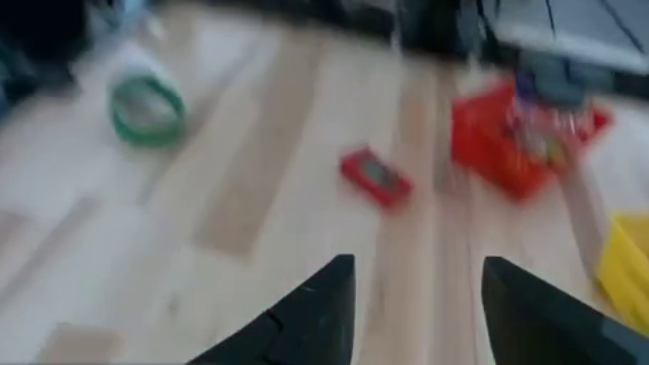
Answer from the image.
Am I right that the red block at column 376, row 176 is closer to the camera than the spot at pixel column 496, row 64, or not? yep
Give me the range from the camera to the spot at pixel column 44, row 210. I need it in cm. 34.8 centimeters
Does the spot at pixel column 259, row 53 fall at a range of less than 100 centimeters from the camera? yep
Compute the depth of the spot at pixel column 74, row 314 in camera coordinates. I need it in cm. 29.1 centimeters
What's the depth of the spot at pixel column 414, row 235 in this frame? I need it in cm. 37.0 centimeters
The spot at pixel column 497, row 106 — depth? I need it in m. 0.474 meters
